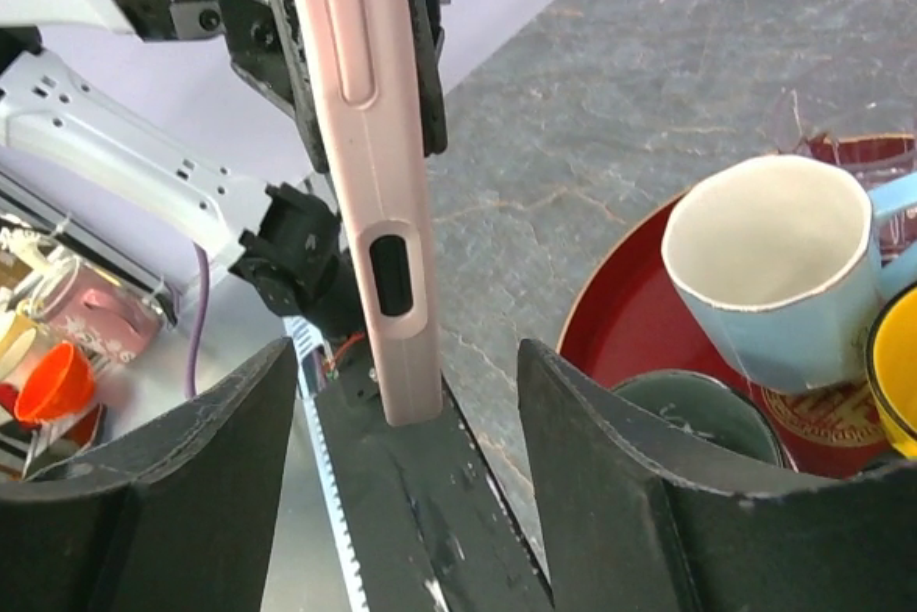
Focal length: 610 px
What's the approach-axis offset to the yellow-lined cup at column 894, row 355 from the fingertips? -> roughly 48 millimetres
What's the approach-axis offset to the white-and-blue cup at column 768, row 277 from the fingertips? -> roughly 103 millimetres
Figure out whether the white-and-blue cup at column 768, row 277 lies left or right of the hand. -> right
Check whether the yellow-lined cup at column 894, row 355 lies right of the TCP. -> yep
